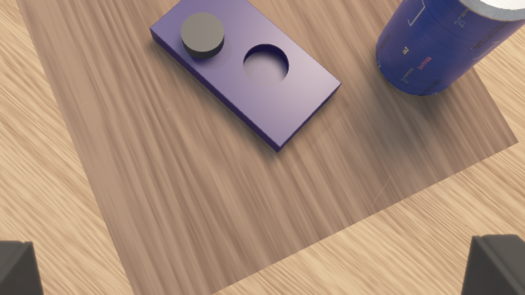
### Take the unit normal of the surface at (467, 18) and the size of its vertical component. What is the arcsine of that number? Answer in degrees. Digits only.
0

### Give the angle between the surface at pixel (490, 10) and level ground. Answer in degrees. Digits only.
44

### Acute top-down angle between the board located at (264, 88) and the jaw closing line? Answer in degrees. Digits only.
44

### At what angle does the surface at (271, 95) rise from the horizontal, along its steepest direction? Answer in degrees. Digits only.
0

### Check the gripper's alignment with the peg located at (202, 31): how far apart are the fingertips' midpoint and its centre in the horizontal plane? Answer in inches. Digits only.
6

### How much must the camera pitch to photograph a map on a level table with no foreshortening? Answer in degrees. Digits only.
14

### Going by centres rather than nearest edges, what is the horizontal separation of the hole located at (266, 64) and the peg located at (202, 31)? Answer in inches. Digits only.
2

